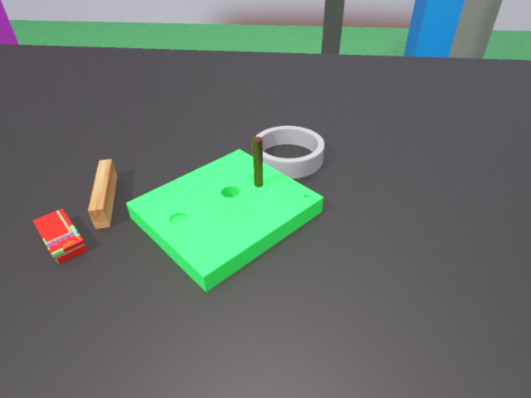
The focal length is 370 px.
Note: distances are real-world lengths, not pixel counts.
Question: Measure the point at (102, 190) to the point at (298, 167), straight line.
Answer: 0.22 m

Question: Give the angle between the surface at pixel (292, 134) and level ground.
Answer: 90 deg

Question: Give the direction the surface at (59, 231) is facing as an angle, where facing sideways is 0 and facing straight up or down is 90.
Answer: 90 deg

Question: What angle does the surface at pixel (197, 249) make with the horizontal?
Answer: 0 deg

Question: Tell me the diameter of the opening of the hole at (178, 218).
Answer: 0.02 m

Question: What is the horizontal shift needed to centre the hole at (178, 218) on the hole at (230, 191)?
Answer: 0.06 m

